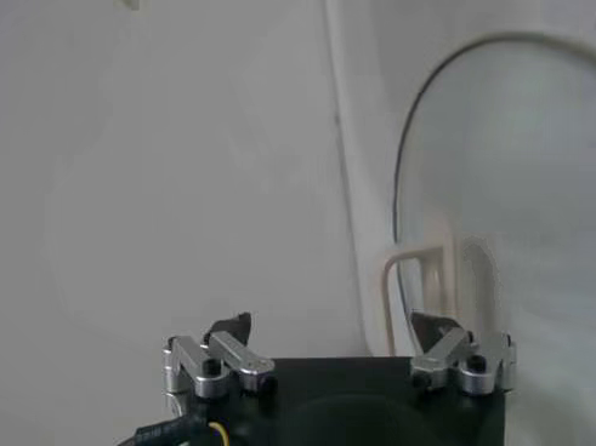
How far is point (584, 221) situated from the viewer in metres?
0.154

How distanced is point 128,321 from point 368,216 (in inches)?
14.24

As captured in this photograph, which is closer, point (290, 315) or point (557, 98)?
point (557, 98)

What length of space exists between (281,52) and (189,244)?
0.924 ft

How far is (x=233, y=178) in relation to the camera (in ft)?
1.776

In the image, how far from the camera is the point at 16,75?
49.5 cm

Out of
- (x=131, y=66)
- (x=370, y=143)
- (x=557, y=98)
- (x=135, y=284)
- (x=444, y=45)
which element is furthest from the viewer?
(x=135, y=284)

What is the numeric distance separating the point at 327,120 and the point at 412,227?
257 mm

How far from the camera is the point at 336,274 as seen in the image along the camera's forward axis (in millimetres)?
576

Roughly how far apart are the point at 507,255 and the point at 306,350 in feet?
1.417

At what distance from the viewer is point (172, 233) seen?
0.544m

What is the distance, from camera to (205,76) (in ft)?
1.698

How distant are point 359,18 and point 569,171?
11.69 inches

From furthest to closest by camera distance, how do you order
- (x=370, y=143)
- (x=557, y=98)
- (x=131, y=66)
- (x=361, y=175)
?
(x=131, y=66), (x=361, y=175), (x=370, y=143), (x=557, y=98)

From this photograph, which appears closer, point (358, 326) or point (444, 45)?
point (444, 45)

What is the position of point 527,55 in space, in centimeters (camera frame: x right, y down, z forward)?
(10.1, -7.4, 17.1)

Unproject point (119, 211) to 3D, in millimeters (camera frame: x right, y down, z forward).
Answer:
(-236, -15, 533)

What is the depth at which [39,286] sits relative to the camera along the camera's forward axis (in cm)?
53.9

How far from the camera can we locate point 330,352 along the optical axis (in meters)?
0.595

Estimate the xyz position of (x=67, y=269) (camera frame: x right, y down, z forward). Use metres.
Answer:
(-0.308, 0.063, 0.539)

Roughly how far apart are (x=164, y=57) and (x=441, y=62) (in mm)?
384

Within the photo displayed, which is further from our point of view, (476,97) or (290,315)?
(290,315)

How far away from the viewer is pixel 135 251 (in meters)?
0.544
